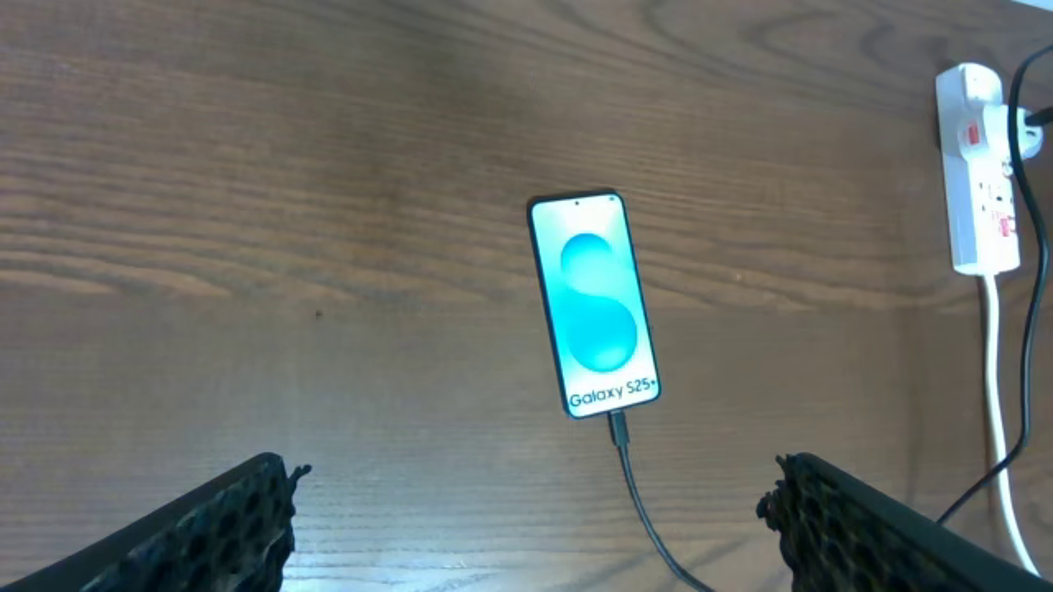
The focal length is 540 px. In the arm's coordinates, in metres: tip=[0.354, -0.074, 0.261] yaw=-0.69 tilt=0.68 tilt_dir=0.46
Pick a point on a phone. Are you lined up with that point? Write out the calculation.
Phone: at (579, 221)
Where the gripper would land if lowered straight down: (400, 407)
Error right in the image ≈ 0.121 m
Error up in the image ≈ 0.133 m
Image right, in the arm's axes = (cos(yaw), sin(yaw)) = (cos(-0.69), sin(-0.69)) = (0.771, -0.637)
Image up, in the arm's axes = (-sin(yaw), cos(yaw)) = (0.637, 0.771)
Move = error right × image right + error up × image up = 0.121 × (0.771, -0.637) + 0.133 × (0.637, 0.771) = (0.178, 0.025) m
New position = tip + move = (0.354, -0.074) + (0.178, 0.025) = (0.532, -0.049) m
Length of the move = √(0.178² + 0.025²) = 0.180 m
Lined up (within 0.02 m)? 0.180 ≥ 0.02, so no
